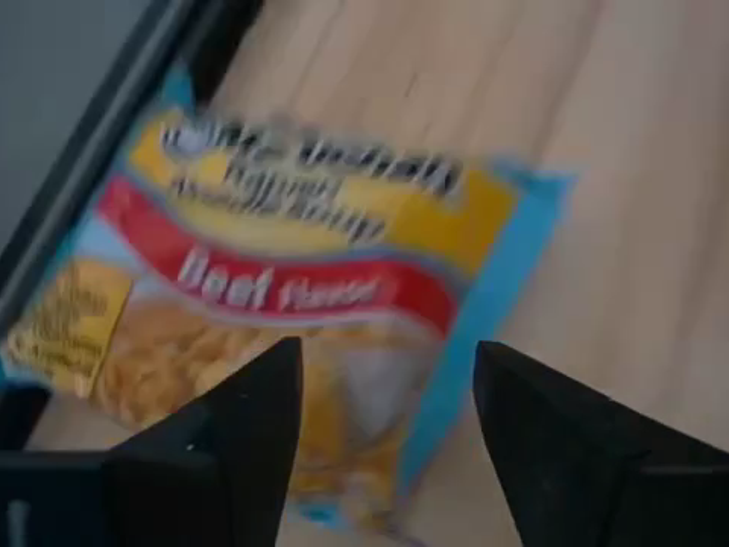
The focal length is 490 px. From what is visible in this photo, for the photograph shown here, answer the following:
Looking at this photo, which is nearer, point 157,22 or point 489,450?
point 489,450

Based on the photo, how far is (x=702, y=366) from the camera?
0.458 feet

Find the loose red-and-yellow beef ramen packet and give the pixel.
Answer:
(280, 304)

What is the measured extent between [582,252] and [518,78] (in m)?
0.070

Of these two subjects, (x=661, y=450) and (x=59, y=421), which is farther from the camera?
(x=59, y=421)

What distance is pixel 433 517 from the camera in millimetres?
139

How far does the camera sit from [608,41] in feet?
0.586

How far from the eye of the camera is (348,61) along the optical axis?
19.6 cm

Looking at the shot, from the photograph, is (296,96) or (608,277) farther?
(296,96)

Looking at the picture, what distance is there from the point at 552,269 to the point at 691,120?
0.069m

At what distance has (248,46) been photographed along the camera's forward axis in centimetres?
20.7

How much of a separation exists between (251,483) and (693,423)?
0.416ft

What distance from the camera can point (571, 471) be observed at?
6.9cm

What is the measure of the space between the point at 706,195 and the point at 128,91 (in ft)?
0.683

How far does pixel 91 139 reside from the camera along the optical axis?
19.4 cm

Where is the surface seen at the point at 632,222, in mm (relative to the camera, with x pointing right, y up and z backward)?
(84, 16, -156)

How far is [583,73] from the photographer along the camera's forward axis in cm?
17.6

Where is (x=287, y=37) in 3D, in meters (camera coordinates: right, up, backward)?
(-0.032, 0.099, -0.205)
